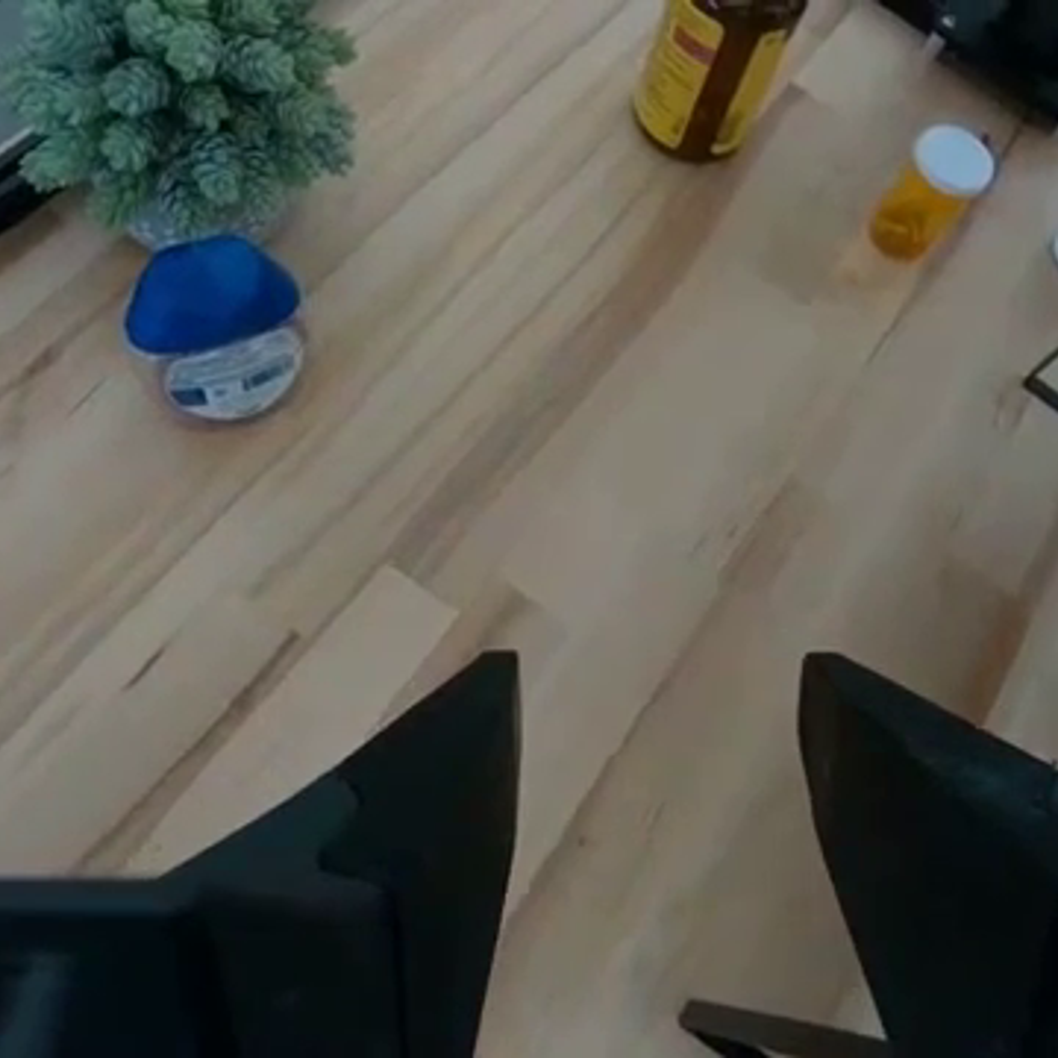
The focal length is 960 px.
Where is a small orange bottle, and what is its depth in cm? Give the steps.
Position in the image: (927, 195)
Edges: (897, 175), (961, 211)
Size in pixels = sqrt((961 - 897)^2 + (211 - 175)^2) = 73 px
Actual size: about 4.1 cm
Distance from the camera = focal length * actual size / size in pixels = 960 * 4.1 / 73 = 53.9 cm
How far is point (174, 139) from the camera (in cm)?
39.2
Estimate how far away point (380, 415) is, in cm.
46.9
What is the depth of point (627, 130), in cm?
57.3
